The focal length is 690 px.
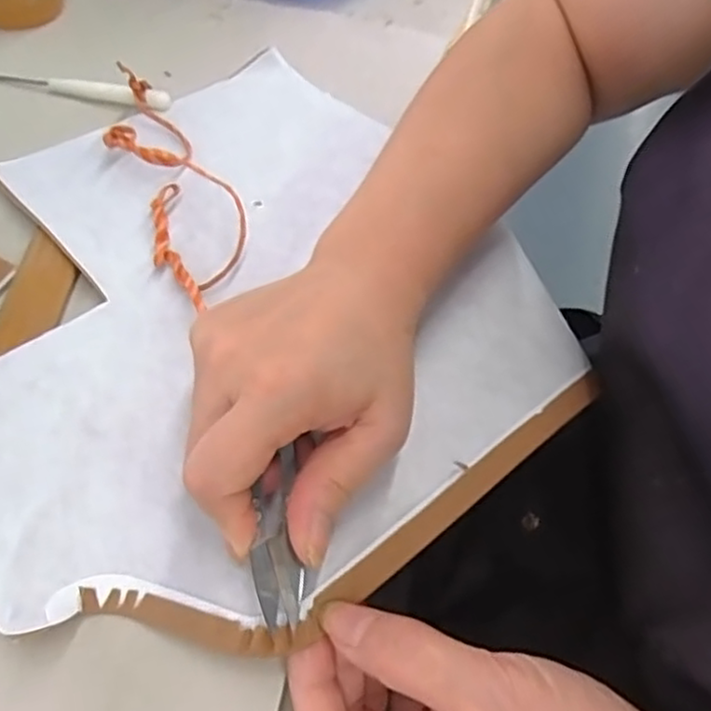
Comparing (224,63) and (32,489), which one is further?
(224,63)

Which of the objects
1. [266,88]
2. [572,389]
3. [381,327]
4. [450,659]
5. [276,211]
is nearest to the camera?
[450,659]

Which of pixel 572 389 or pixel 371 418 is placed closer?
pixel 371 418

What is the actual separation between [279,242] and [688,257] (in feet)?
0.605

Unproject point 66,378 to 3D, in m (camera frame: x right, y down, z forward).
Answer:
(-0.123, 0.010, 0.283)

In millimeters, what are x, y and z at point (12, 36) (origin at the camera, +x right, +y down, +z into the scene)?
(-240, -223, 457)

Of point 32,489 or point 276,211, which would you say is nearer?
point 32,489

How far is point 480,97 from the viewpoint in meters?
0.306

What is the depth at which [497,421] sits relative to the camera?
28.6 centimetres

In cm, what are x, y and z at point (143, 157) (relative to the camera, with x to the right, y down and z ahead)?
(-11.7, -10.9, 36.9)

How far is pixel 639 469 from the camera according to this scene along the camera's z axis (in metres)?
0.287

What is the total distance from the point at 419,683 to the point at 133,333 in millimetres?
189

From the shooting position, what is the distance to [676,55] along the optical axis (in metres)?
0.302

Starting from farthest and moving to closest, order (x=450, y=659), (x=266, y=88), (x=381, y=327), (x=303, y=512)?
(x=266, y=88) > (x=381, y=327) > (x=303, y=512) > (x=450, y=659)

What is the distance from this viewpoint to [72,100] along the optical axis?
417 mm

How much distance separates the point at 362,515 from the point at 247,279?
13.6 cm

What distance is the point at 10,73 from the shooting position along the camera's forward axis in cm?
42.4

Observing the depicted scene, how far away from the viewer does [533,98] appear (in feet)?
1.039

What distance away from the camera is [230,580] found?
0.783ft

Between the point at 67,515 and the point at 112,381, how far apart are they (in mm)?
62

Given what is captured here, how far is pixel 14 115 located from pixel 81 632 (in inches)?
12.97

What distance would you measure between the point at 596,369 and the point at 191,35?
0.367 meters

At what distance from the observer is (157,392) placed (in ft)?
0.947
